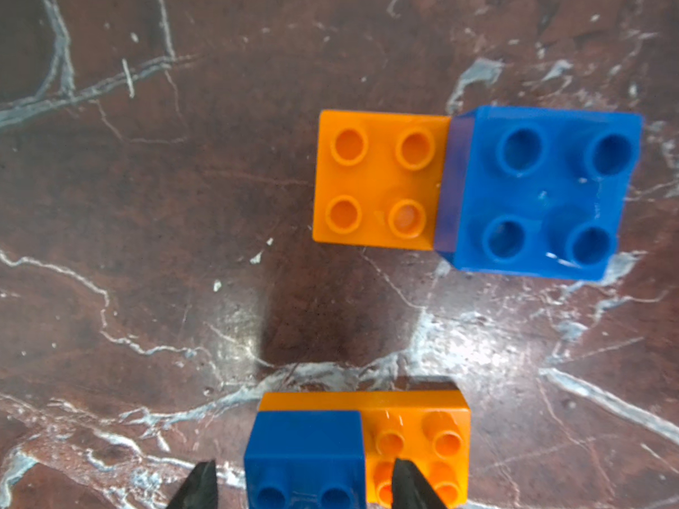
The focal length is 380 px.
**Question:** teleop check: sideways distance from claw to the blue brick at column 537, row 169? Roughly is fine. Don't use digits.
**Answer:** two inches right

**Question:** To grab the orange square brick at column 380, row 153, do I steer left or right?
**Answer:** right

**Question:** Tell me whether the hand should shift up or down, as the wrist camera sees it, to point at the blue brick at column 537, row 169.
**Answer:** up

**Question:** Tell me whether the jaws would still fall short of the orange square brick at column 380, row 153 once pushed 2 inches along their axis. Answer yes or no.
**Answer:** no

